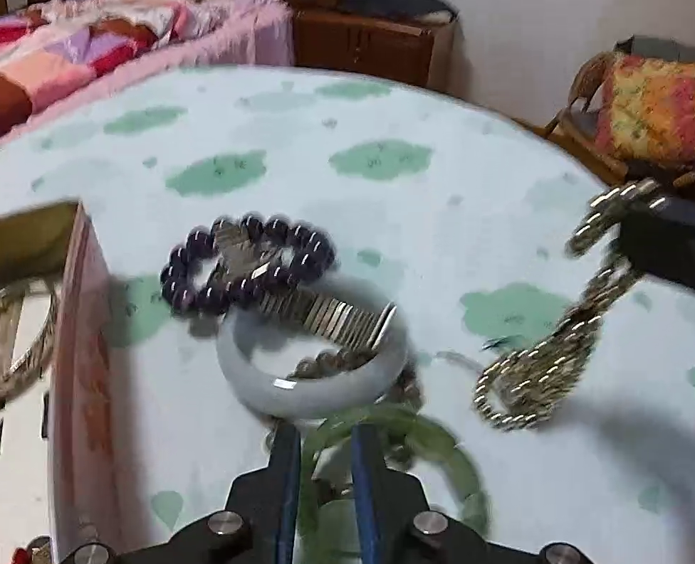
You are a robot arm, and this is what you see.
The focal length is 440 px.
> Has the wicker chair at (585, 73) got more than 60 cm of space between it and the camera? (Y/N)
Y.
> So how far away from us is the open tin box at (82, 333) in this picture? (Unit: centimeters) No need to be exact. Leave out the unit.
14
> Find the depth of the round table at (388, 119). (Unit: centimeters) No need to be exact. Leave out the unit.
33
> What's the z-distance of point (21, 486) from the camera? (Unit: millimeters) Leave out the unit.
115
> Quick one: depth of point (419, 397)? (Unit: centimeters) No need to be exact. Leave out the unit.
16
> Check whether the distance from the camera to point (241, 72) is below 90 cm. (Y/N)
Y.
